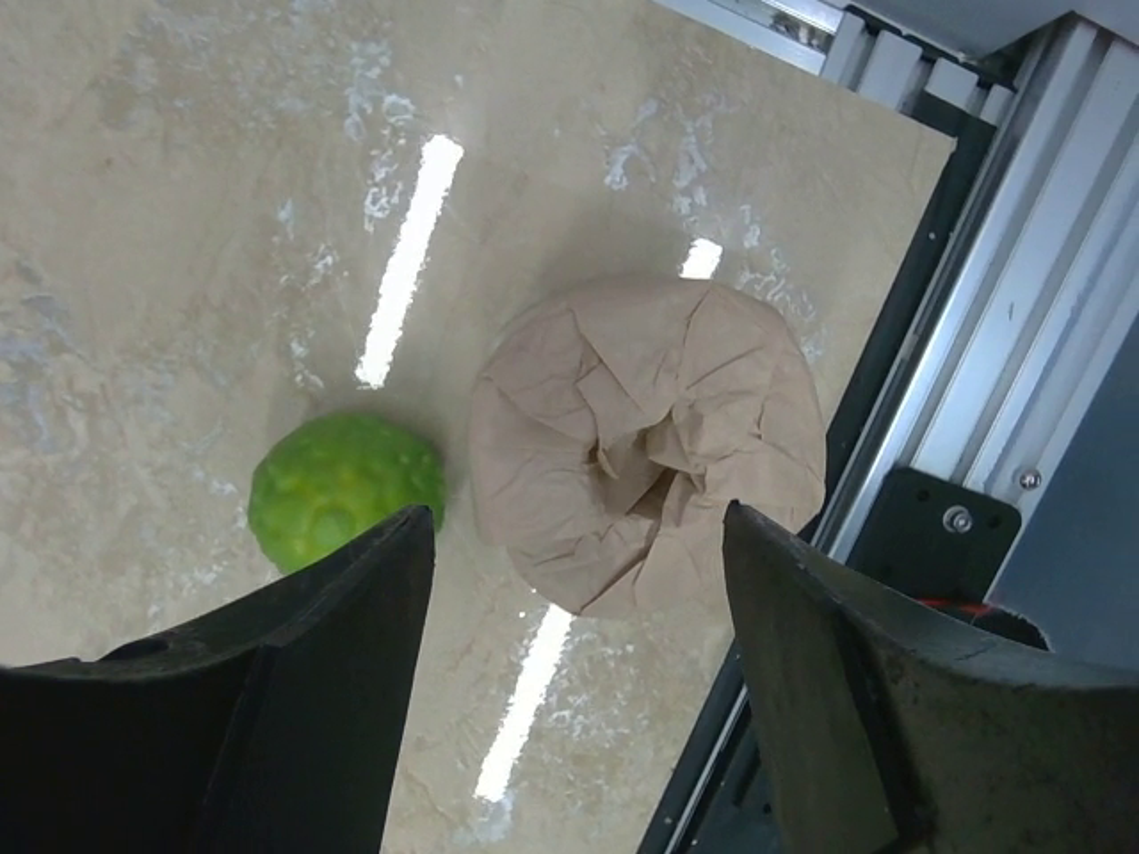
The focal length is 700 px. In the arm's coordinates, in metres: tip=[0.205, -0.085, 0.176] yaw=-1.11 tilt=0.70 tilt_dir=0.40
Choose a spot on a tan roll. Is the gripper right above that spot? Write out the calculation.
Tan roll: at (650, 436)
Spot straight below the gripper: (570, 468)
Error right in the image ≈ 0.024 m
Error up in the image ≈ 0.007 m
Image right, in the arm's axes = (cos(yaw), sin(yaw)) = (cos(-1.11), sin(-1.11)) = (0.445, -0.896)
Image up, in the arm's axes = (-sin(yaw), cos(yaw)) = (0.896, 0.445)
Move = error right × image right + error up × image up = 0.024 × (0.445, -0.896) + 0.007 × (0.896, 0.445) = (0.017, -0.018) m
Target = tip + move = (0.205, -0.085) + (0.017, -0.018) = (0.222, -0.103) m
Distance to move = √(0.017² + (-0.018)²) = 0.025 m
Lined up (within 0.02 m)? 0.025 ≥ 0.02, so no
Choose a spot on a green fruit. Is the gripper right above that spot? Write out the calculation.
Green fruit: at (342, 490)
Spot straight below the gripper: (570, 468)
Error right in the image ≈ -0.079 m
Error up in the image ≈ -0.018 m
Image right, in the arm's axes = (cos(yaw), sin(yaw)) = (cos(-1.11), sin(-1.11)) = (0.445, -0.896)
Image up, in the arm's axes = (-sin(yaw), cos(yaw)) = (0.896, 0.445)
Move = error right × image right + error up × image up = -0.079 × (0.445, -0.896) + (-0.018) × (0.896, 0.445) = (-0.051, 0.063) m
Target = tip + move = (0.205, -0.085) + (-0.051, 0.063) = (0.154, -0.022) m
Distance to move = √((-0.051)² + 0.063²) = 0.081 m
Lined up (within 0.02 m)? 0.081 ≥ 0.02, so no
